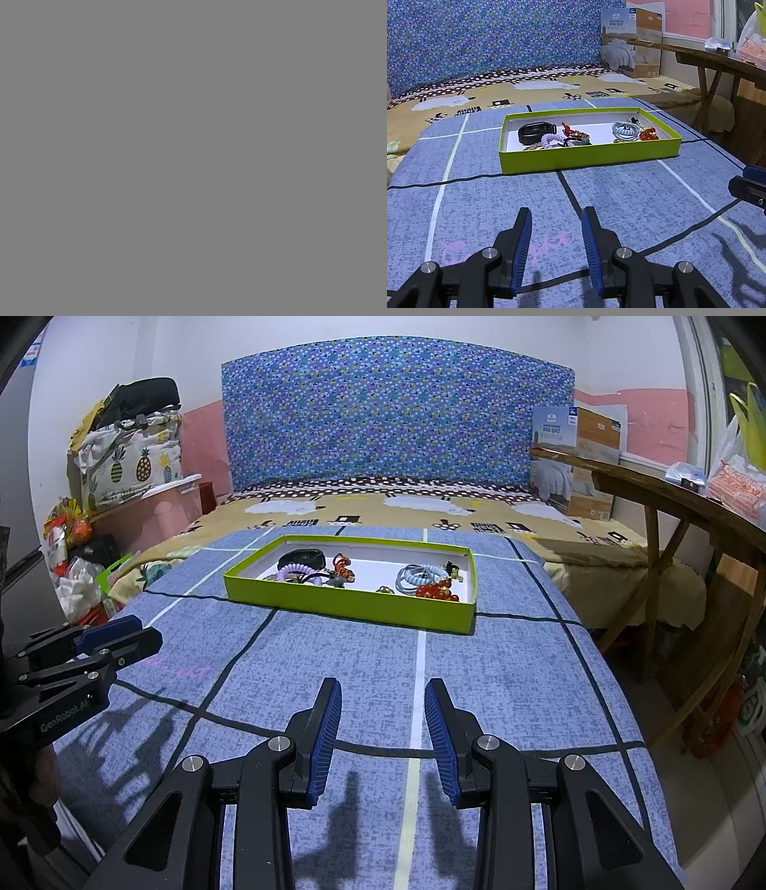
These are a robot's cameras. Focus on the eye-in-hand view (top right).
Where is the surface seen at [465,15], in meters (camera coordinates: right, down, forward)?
(-0.722, -0.954, 1.031)

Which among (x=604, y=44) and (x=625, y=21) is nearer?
(x=625, y=21)

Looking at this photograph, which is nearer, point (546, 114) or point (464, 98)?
point (546, 114)

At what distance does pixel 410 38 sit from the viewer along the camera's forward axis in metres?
0.915

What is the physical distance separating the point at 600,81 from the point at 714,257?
118.4 cm

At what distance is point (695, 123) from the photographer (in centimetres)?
87.6

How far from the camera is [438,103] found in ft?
2.737

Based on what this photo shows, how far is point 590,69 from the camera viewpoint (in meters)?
1.542

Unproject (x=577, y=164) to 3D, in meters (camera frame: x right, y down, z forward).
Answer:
(0.001, 0.014, 0.281)

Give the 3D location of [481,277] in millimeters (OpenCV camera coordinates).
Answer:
(-32, 43, 58)

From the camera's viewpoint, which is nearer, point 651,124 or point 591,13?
point 651,124

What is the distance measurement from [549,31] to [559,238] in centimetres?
154.6

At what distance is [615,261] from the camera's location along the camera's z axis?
7.5 cm

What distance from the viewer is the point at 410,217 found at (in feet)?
0.574

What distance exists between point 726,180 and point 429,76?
5.306 feet

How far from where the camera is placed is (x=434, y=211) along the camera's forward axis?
0.190m

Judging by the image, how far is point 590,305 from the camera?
0.404ft

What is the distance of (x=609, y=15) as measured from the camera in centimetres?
133.3

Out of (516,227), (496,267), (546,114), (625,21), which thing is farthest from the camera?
(625,21)

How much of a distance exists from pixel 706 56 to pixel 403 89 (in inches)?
66.90

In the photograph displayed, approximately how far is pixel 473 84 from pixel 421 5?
756mm

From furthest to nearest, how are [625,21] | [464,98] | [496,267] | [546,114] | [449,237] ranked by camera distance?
[625,21] > [464,98] > [546,114] > [449,237] > [496,267]

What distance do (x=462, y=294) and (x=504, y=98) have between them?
0.906 metres
